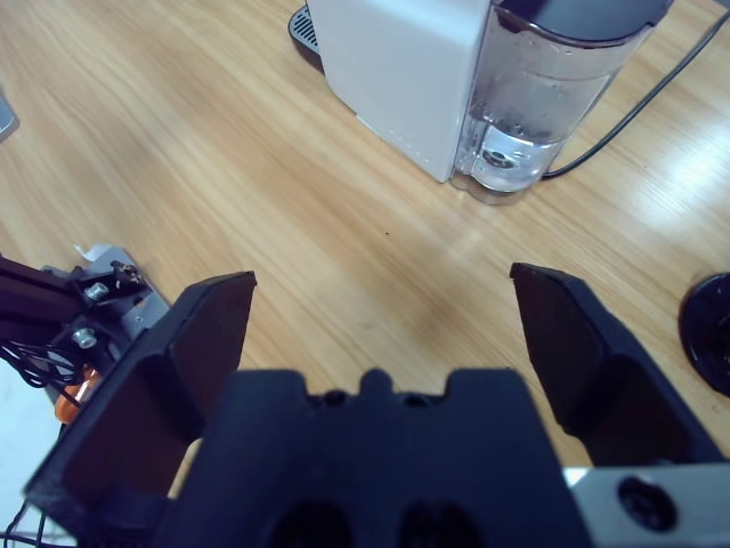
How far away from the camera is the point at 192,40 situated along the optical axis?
1.370 ft

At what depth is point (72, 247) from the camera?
34.8 centimetres

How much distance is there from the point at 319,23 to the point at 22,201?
384 mm

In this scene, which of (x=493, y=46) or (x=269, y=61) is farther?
(x=269, y=61)

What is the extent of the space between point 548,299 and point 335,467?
3.08 inches

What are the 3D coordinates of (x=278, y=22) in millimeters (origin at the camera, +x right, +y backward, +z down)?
(-118, -414, -331)

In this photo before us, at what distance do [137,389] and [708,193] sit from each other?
45.4 centimetres

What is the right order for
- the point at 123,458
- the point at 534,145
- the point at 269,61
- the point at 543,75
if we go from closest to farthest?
the point at 123,458
the point at 543,75
the point at 534,145
the point at 269,61

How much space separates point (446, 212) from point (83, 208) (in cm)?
38.4

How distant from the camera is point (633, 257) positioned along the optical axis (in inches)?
11.86

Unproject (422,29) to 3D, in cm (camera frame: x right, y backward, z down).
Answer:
(3.1, -21.4, -16.6)

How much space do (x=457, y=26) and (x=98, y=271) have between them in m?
0.367

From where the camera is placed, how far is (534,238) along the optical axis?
0.313 m

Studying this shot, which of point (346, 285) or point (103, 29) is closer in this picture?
point (346, 285)

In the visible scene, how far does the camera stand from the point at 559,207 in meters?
0.320

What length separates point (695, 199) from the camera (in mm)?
312

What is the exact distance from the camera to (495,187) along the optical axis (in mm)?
301

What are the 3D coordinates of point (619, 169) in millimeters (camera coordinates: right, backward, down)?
(238, -326, -117)

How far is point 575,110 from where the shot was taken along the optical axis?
0.213 meters

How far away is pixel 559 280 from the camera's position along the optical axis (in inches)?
3.68

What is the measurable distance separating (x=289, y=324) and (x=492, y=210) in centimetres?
21.9

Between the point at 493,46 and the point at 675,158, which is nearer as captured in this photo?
the point at 493,46

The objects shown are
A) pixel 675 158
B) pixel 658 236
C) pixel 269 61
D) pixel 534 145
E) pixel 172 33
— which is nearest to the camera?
pixel 534 145
